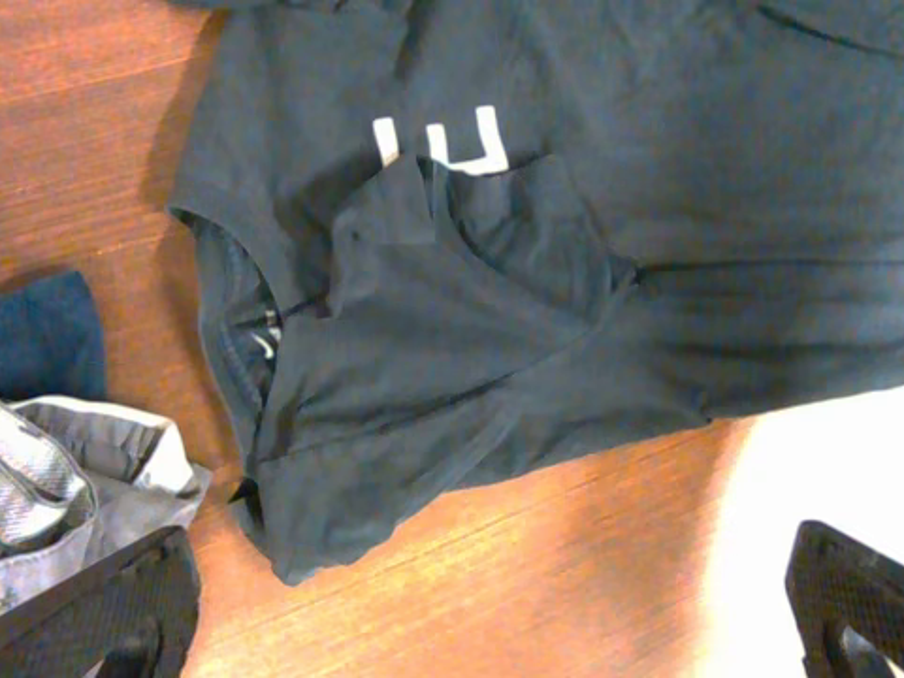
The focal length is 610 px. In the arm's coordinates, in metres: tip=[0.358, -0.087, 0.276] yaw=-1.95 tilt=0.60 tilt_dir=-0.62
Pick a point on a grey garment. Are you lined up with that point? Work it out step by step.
Grey garment: pixel (12, 516)
Spot straight below the gripper: (420, 453)
Offset right in the image ≈ -0.173 m
Offset up in the image ≈ -0.023 m
Image right, in the arm's axes = (cos(yaw), sin(yaw)) = (cos(-1.95), sin(-1.95)) = (-0.370, -0.929)
Image up, in the arm's axes = (-sin(yaw), cos(yaw)) = (0.929, -0.370)
Move = offset right × image right + offset up × image up = -0.173 × (-0.370, -0.929) + (-0.023) × (0.929, -0.370) = (0.043, 0.169) m
Target = tip + move = (0.358, -0.087) + (0.043, 0.169) = (0.401, 0.082) m
Distance to move = √(0.043² + 0.169²) = 0.174 m
Lined up (within 0.02 m)? 0.174 ≥ 0.02, so no
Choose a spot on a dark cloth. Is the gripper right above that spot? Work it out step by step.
Dark cloth: pixel (19, 338)
Spot straight below the gripper: (420, 453)
Offset right in the image ≈ -0.216 m
Offset up in the image ≈ 0.060 m
Image right, in the arm's axes = (cos(yaw), sin(yaw)) = (cos(-1.95), sin(-1.95)) = (-0.370, -0.929)
Image up, in the arm's axes = (-sin(yaw), cos(yaw)) = (0.929, -0.370)
Move = offset right × image right + offset up × image up = -0.216 × (-0.370, -0.929) + 0.060 × (0.929, -0.370) = (0.136, 0.178) m
Target = tip + move = (0.358, -0.087) + (0.136, 0.178) = (0.494, 0.091) m
Distance to move = √(0.136² + 0.178²) = 0.224 m
Lined up (within 0.02 m)? 0.224 ≥ 0.02, so no
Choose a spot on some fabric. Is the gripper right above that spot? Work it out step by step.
Fabric: pixel (590, 225)
Spot straight below the gripper: (420, 453)
Offset right in the image ≈ 0.105 m
Offset up in the image ≈ 0.144 m
Image right, in the arm's axes = (cos(yaw), sin(yaw)) = (cos(-1.95), sin(-1.95)) = (-0.370, -0.929)
Image up, in the arm's axes = (-sin(yaw), cos(yaw)) = (0.929, -0.370)
Move = offset right × image right + offset up × image up = 0.105 × (-0.370, -0.929) + 0.144 × (0.929, -0.370) = (0.095, -0.151) m
Target = tip + move = (0.358, -0.087) + (0.095, -0.151) = (0.453, -0.238) m
Distance to move = √(0.095² + (-0.151)²) = 0.178 m
Lined up (within 0.02 m)? 0.178 ≥ 0.02, so no
